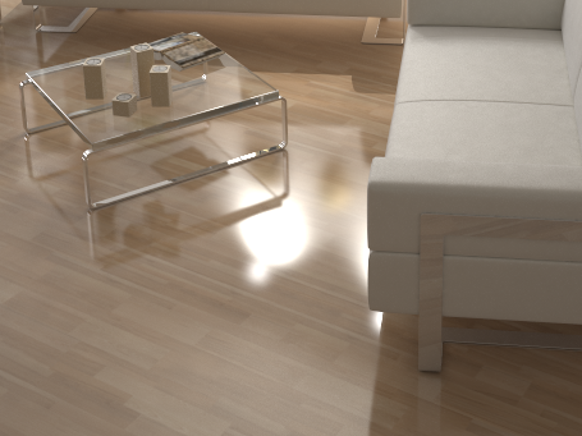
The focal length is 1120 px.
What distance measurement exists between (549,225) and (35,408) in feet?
4.70

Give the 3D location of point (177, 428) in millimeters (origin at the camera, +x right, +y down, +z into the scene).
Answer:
(-286, 523, 3109)

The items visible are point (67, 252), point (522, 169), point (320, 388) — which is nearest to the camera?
point (522, 169)

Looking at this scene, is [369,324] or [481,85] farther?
[481,85]

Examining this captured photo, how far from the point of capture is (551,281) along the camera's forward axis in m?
3.02

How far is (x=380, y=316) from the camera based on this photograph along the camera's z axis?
3.46 metres

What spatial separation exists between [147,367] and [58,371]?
0.24 metres

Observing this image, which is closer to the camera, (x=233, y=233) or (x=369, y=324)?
(x=369, y=324)

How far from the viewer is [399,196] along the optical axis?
2965 millimetres

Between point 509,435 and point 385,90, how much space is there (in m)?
2.04

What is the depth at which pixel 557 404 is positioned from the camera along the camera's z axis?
311cm

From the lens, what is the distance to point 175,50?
4.44 meters

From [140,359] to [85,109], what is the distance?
3.77 feet

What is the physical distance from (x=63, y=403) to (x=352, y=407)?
0.77 metres

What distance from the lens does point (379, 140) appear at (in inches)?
173

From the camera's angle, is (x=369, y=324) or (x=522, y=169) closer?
(x=522, y=169)

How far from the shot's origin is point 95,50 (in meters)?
5.22

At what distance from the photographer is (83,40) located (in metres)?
5.32

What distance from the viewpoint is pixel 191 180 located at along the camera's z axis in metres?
4.17

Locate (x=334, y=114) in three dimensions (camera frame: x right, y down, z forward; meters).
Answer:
(0.17, -0.41, 4.58)

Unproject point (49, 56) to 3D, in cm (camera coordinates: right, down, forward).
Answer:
(-110, -73, 517)

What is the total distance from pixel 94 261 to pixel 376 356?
101cm

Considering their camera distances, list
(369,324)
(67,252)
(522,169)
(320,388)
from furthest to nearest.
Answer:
(67,252) → (369,324) → (320,388) → (522,169)
